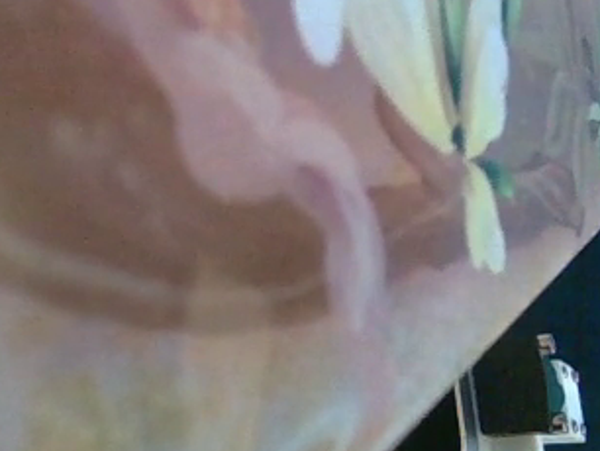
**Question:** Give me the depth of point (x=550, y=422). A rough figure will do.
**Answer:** 0.19 m

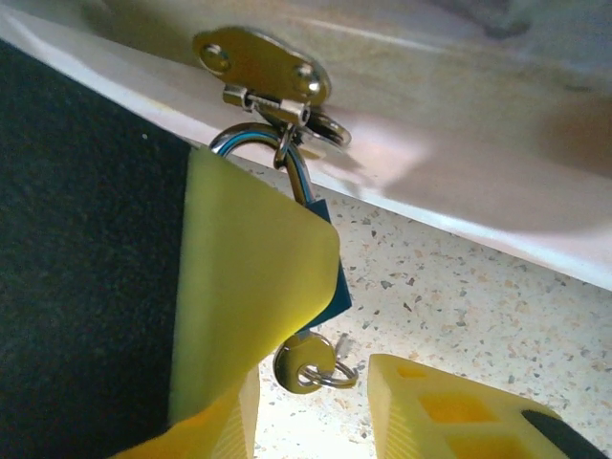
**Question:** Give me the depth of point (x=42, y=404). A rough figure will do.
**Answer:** 0.04 m

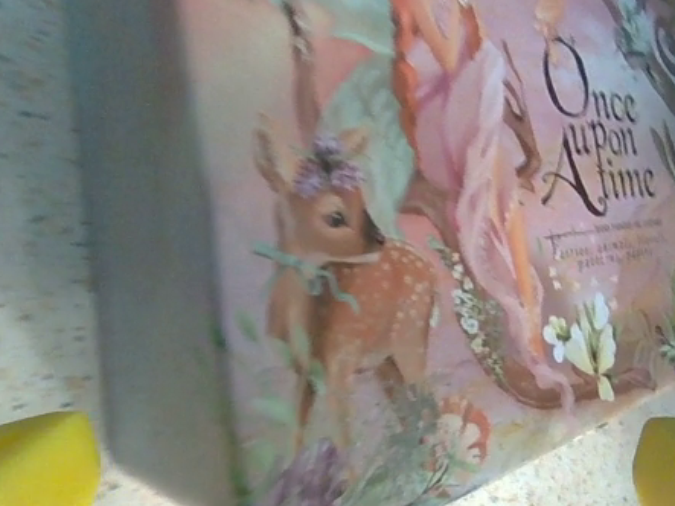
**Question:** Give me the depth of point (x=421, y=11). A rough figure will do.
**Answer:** 0.15 m

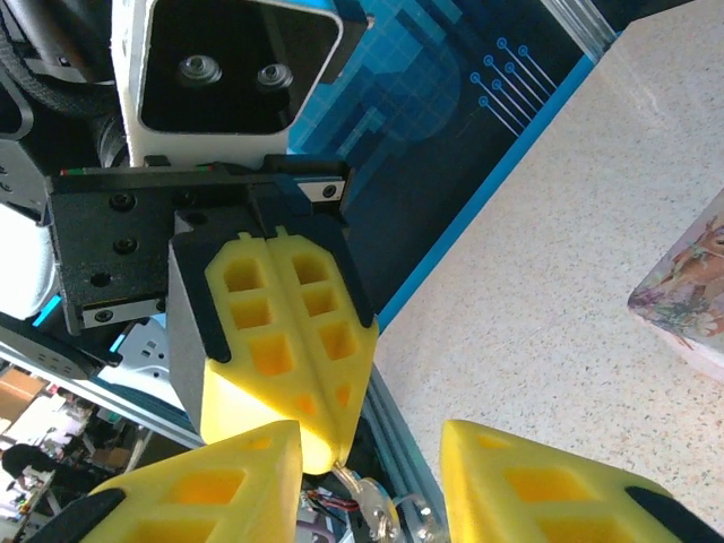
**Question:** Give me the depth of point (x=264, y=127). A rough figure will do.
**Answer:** 0.13 m

